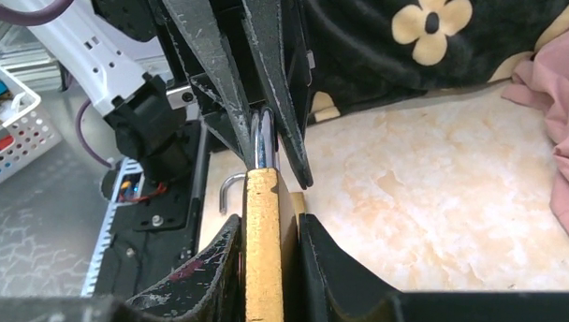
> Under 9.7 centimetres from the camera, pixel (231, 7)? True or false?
False.
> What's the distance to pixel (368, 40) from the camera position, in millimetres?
525 millimetres.
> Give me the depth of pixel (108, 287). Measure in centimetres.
47.0 centimetres.
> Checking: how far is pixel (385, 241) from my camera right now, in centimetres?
45.7 centimetres.
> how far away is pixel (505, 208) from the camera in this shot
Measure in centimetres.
45.9 centimetres.
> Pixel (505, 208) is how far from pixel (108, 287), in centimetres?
47.0 centimetres.
